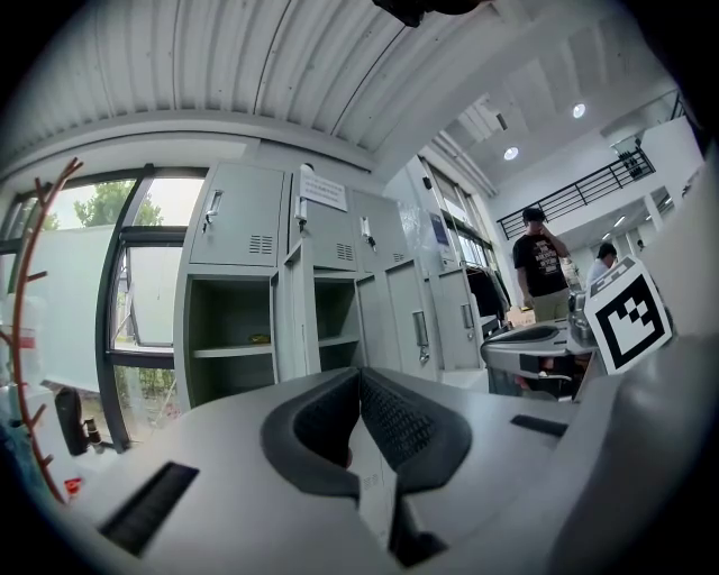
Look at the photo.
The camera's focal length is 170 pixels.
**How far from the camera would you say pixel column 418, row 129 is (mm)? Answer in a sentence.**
Pixel column 418, row 129 has a depth from the camera of 1154 mm.

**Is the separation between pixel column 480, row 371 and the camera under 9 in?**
no

